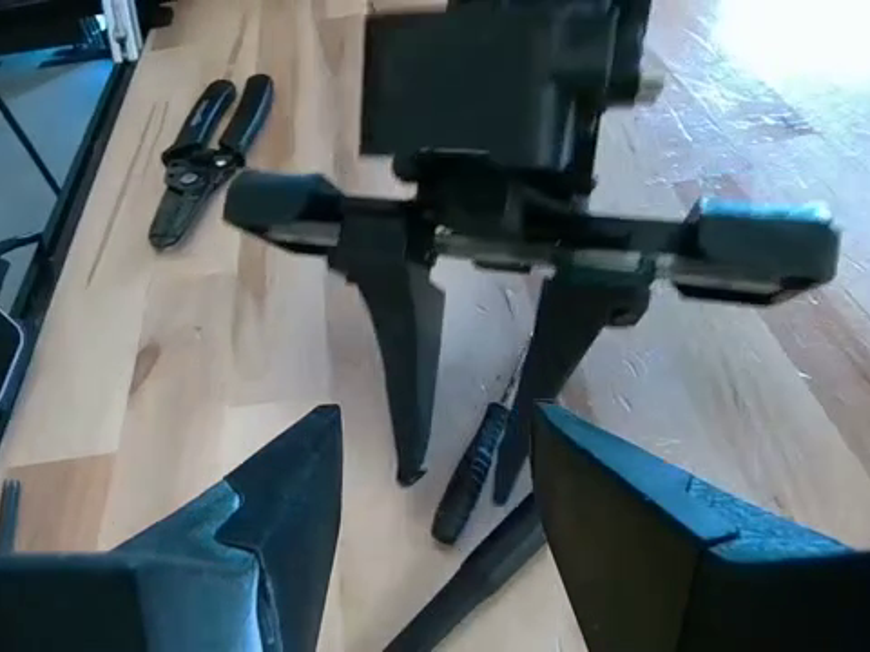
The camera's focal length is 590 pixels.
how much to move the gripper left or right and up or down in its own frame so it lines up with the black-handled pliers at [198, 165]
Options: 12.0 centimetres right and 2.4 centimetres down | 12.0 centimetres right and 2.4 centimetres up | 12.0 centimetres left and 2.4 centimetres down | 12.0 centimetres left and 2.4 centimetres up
12.0 centimetres left and 2.4 centimetres up
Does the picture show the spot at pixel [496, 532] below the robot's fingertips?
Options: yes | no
yes
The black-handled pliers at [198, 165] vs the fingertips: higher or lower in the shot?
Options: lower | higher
higher
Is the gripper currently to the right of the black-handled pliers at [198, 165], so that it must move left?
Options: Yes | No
Yes
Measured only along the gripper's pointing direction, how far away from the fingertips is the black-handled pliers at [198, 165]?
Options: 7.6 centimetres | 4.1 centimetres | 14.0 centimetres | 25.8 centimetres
25.8 centimetres
